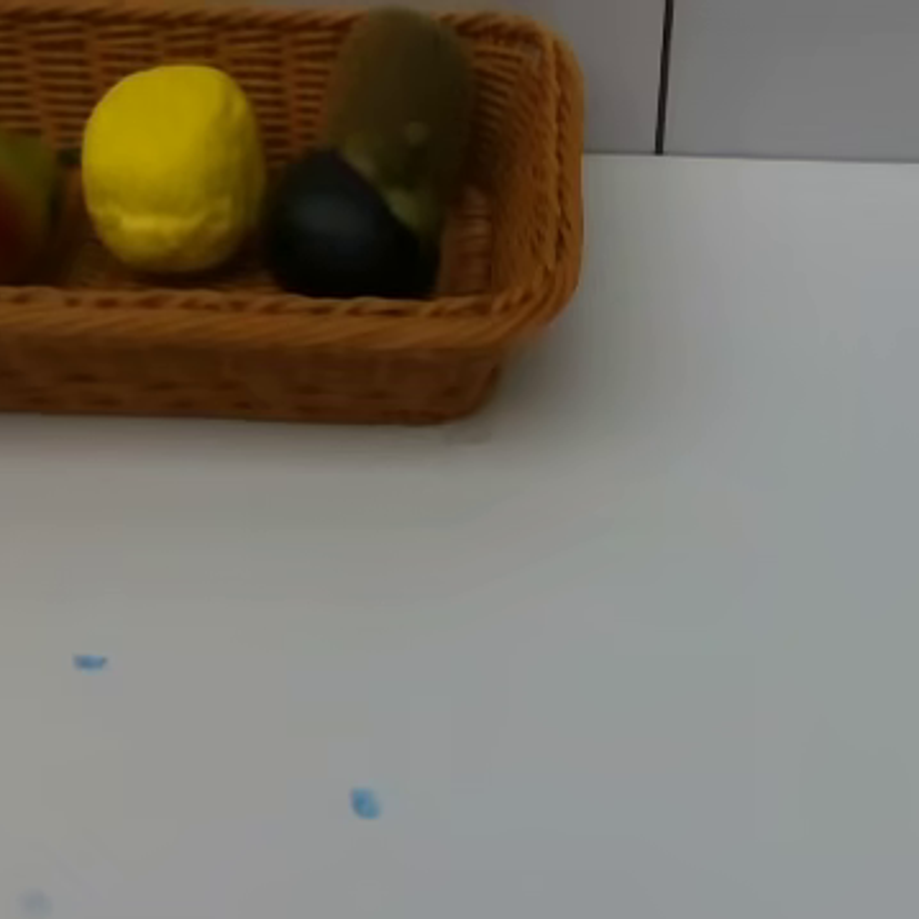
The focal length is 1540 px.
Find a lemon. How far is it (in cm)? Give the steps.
Location: (172, 167)
Edge pixels: (174, 67), (174, 272)
Size in the image = 272 − 67 = 205 px
Physical size ≈ 7.1 cm
Depth = focal length × physical size ÷ size in the image = 1540 × 7.1 ÷ 205 = 53.3 cm
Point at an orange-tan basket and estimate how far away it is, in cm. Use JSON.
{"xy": [98, 339], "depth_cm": 48.5}
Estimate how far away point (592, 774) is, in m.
0.449
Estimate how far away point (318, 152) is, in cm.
54.9
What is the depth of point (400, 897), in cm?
42.0
